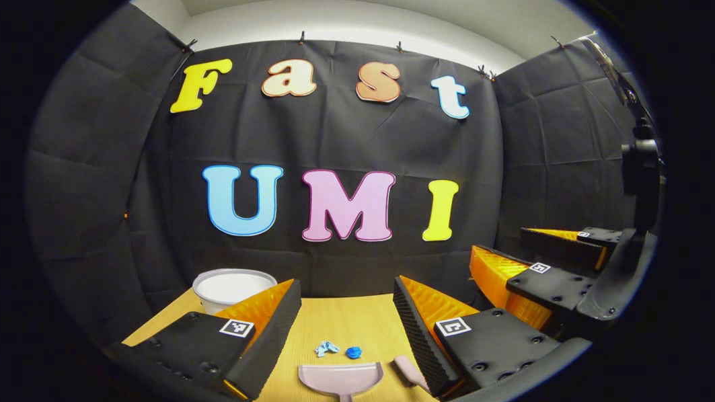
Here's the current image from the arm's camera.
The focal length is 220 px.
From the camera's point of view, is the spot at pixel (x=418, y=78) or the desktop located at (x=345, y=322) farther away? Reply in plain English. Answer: The more distant is the spot at pixel (x=418, y=78).
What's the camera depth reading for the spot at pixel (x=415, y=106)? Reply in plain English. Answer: Somewhere near 82.5 centimeters.
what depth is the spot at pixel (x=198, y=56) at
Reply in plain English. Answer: 62.7 centimeters, roughly.
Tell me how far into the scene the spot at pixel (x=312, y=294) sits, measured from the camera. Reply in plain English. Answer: 80.3 centimeters from the camera.
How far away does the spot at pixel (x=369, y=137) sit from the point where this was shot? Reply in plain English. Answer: Looks like 80.2 centimeters.
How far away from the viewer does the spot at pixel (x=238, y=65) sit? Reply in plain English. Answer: 68.1 centimeters from the camera.
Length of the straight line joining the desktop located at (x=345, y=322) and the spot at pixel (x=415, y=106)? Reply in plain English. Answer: Approximately 99.6 centimeters.
